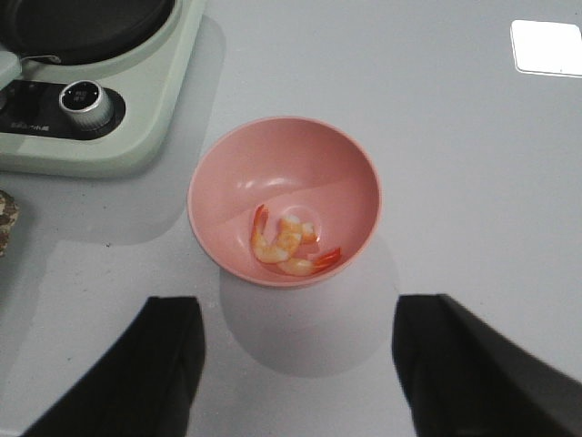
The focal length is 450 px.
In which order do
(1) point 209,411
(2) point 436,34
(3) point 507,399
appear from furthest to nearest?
(2) point 436,34
(1) point 209,411
(3) point 507,399

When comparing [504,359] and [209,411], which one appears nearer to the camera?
[504,359]

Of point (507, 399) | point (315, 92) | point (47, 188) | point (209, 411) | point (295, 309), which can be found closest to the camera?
point (507, 399)

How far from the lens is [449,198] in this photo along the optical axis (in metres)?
0.37

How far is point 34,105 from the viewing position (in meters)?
0.35

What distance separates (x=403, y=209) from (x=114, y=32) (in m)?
0.28

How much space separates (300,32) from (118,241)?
27.6cm

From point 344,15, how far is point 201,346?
444 mm

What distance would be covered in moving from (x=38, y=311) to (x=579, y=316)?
392mm

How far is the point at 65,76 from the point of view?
0.36 meters

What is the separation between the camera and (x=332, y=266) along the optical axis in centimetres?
30.9

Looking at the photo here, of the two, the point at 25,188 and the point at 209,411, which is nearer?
the point at 209,411

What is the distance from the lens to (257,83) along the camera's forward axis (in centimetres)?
43.4

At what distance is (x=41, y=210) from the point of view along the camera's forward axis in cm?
37.2

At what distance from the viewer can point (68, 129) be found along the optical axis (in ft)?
1.10

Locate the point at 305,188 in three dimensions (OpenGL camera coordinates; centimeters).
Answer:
(1.3, 1.6, -36.1)

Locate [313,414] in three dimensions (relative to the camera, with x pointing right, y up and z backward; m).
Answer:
(0.016, -0.136, -0.297)

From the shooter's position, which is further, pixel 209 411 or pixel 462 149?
pixel 462 149

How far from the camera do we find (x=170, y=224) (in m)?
0.36

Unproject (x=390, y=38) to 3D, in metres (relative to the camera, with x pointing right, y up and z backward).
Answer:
(0.104, 0.172, -0.458)

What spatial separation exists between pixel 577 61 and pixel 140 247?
1.448 ft

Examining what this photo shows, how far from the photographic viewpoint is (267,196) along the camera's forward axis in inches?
14.17

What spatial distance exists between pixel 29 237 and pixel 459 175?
0.36 meters
